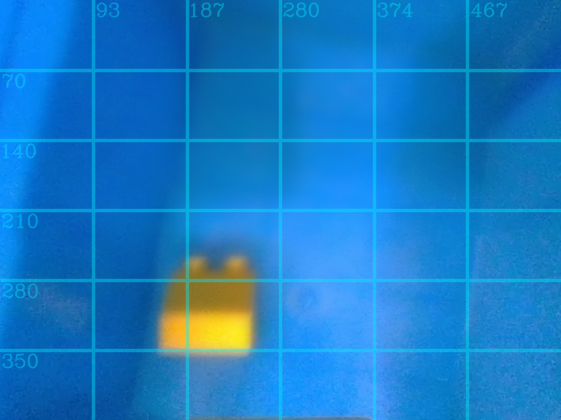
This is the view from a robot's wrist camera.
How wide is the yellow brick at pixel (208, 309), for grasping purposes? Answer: Somewhere near 32 millimeters.
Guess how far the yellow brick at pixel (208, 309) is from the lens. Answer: About 185 millimeters from the camera.
